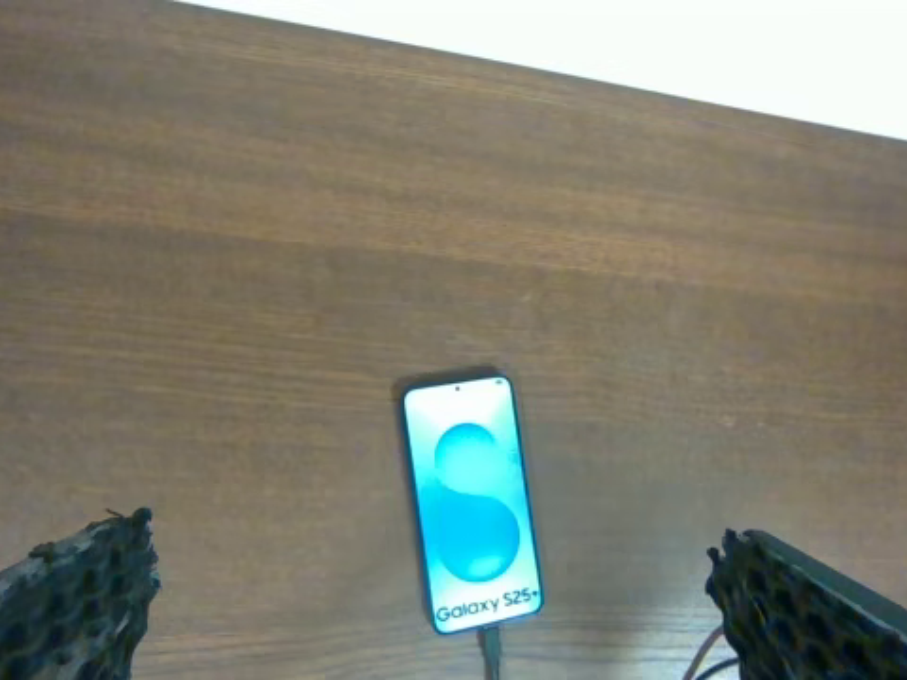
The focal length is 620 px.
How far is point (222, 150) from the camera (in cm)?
39.0
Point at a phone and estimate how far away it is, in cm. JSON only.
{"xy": [460, 408], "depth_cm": 39.8}
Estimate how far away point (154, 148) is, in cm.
38.0
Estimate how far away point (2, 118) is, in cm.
36.1
